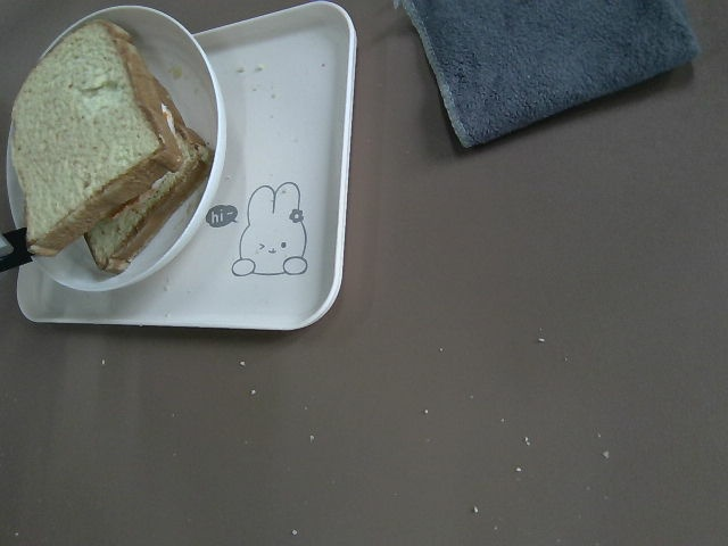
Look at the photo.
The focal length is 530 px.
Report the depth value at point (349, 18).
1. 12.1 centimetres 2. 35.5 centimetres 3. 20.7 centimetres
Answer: 2.
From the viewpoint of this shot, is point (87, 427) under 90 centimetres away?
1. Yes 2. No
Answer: 1.
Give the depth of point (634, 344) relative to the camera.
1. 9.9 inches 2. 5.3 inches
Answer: 1.
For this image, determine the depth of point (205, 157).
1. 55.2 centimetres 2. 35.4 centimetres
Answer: 2.
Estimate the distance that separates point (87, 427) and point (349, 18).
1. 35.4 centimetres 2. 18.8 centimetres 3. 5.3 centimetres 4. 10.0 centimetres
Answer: 1.
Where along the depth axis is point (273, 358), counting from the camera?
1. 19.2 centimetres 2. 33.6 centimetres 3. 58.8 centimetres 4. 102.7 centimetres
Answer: 2.
